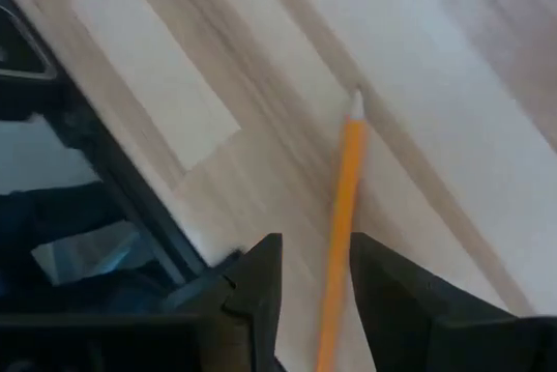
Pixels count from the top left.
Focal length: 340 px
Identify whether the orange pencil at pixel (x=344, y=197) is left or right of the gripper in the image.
Right
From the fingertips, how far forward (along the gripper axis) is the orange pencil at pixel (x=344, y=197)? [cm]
About 3cm
